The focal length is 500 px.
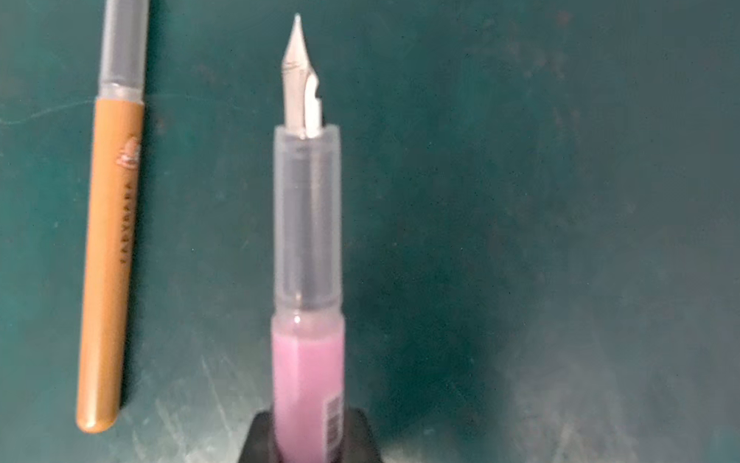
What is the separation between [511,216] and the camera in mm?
121

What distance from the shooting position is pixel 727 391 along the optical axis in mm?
121

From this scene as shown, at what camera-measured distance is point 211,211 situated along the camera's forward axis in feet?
0.419

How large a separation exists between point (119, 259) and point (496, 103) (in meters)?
0.101

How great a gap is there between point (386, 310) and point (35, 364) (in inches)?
3.96

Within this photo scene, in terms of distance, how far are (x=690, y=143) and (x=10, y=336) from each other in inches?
7.08

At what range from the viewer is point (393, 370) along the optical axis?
0.127m

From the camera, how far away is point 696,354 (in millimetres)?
121

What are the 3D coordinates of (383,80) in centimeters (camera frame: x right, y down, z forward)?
(0.3, -3.5, 12.1)

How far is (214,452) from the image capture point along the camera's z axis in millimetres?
133

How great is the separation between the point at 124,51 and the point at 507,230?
0.104m

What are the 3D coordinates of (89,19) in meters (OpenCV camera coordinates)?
(-0.080, -0.056, 0.127)

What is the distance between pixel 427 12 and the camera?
118 millimetres

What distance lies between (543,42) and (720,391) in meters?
0.080

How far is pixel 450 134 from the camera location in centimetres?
12.1

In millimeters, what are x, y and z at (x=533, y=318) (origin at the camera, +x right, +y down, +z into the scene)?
(36, 17, 123)

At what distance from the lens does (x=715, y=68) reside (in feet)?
0.376

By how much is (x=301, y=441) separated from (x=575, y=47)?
0.097 metres
